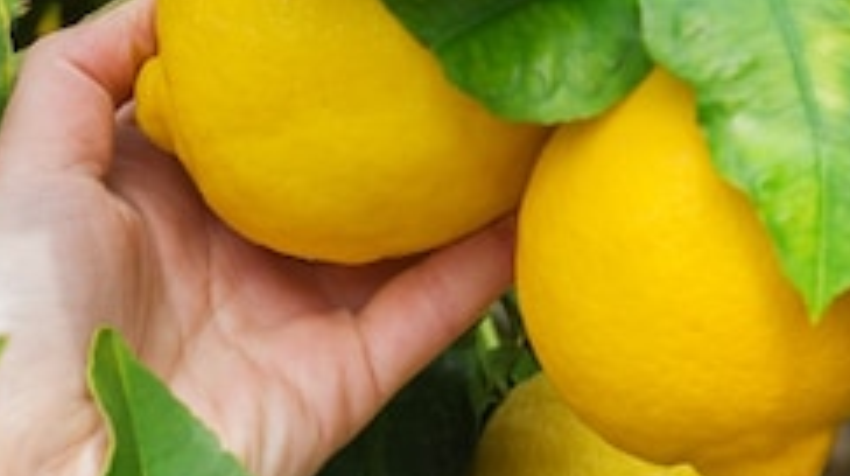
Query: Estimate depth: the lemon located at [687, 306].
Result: 0.666 m
